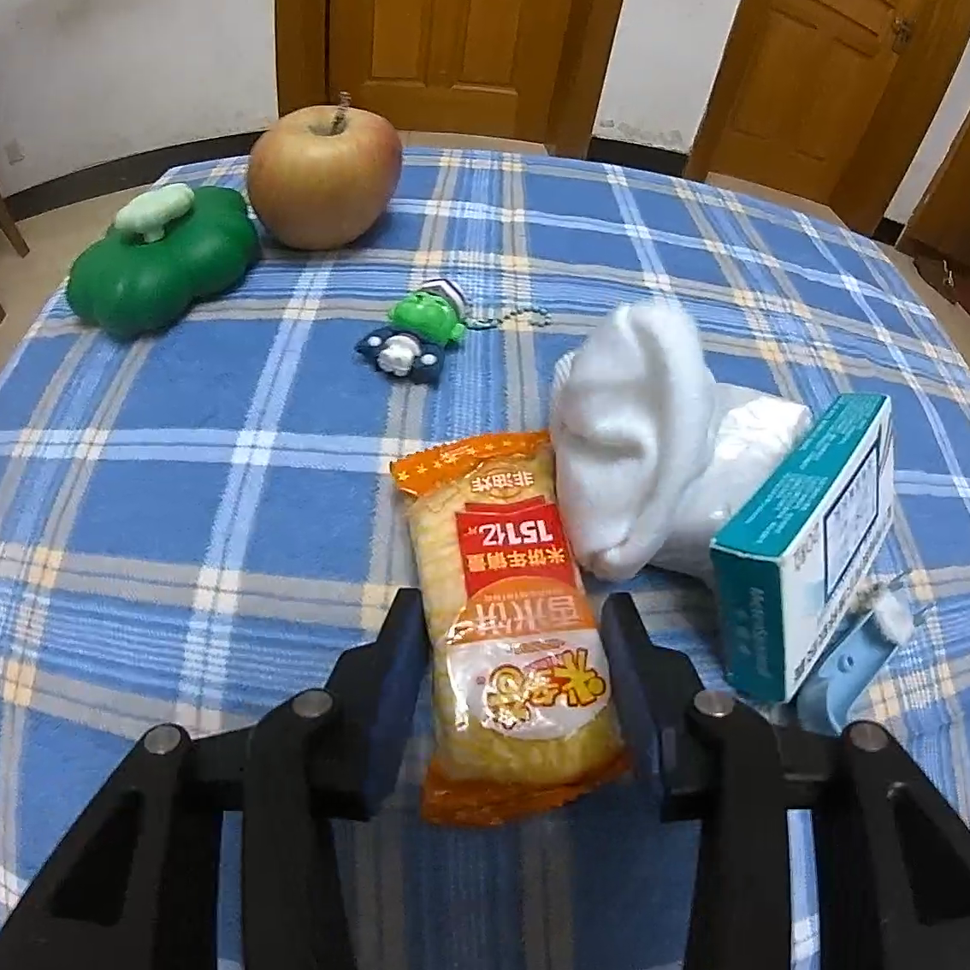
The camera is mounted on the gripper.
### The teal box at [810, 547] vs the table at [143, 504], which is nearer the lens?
The teal box.

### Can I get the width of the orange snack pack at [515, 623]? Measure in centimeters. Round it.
Approx. 4cm.

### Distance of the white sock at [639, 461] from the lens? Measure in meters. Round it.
Approx. 0.11m.

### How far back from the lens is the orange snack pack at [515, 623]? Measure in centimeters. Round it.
Approx. 11cm.

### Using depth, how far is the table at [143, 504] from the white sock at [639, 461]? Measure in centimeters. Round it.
Approx. 14cm.

